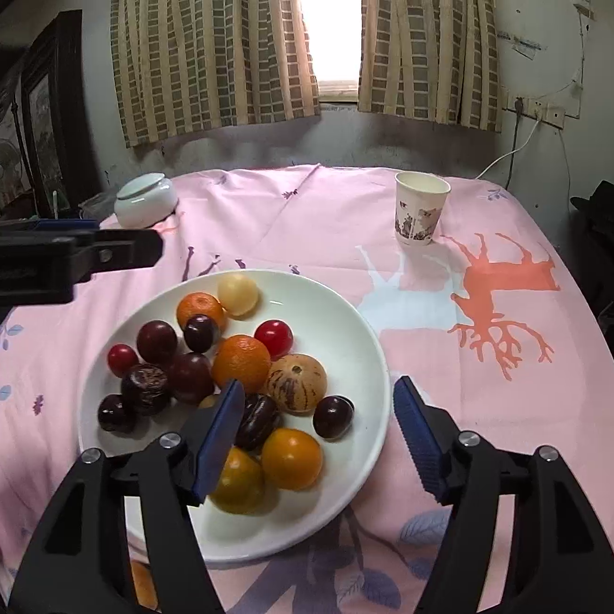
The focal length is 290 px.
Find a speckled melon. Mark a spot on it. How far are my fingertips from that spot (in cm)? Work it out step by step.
Where the fingertips would meet: pixel (322, 388), depth ≈ 12.9 cm
Speckled melon: pixel (297, 383), depth ≈ 18.3 cm
Ahead = object depth - fingertip depth = 18.3 - 12.9 = 5.4 cm
Right of the fingertips ≈ -1.6 cm
Down from the fingertips ≈ 1.2 cm
Straight-line distance = √(ahead² + right² + down²) = √(5.4² + (-1.6)² + 1.2²) = 5.8 cm
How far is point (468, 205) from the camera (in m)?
0.43
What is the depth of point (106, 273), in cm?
37.0
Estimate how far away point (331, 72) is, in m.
0.78
